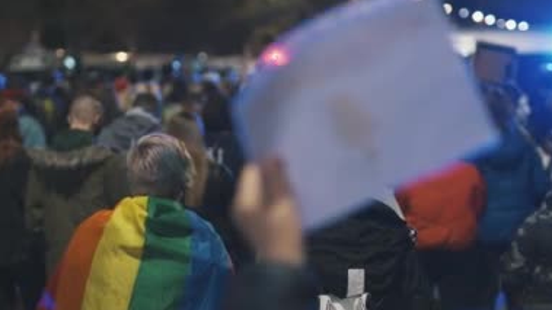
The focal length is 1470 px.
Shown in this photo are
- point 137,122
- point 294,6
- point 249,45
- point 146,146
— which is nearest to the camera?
point 146,146

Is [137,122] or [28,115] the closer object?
[137,122]

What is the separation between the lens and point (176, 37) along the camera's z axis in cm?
6134

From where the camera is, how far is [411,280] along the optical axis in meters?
6.61

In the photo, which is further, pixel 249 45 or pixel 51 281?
pixel 249 45

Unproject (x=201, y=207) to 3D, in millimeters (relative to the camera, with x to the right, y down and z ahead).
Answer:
(-397, 280, 7837)

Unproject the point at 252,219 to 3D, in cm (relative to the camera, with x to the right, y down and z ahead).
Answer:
(-4, 11, 260)

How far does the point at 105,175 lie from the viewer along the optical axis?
8.67 metres

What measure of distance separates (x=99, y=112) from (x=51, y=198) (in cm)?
99

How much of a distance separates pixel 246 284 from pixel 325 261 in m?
3.77

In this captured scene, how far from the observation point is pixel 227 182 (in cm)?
804

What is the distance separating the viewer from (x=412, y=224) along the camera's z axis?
8.75 metres

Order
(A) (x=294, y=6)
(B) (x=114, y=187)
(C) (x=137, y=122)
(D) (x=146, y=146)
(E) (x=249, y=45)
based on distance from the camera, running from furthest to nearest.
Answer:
(A) (x=294, y=6)
(E) (x=249, y=45)
(C) (x=137, y=122)
(B) (x=114, y=187)
(D) (x=146, y=146)

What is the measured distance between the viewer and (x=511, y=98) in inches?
477

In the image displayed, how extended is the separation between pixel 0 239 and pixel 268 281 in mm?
6771

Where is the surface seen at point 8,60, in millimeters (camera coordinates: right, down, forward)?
(-6280, -2218, 34522)

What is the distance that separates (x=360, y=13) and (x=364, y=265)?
3971 mm

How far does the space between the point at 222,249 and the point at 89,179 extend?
3208mm

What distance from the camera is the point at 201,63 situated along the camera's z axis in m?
42.5

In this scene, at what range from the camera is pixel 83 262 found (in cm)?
572

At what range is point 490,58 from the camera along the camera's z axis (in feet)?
47.8

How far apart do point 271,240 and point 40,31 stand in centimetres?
5088
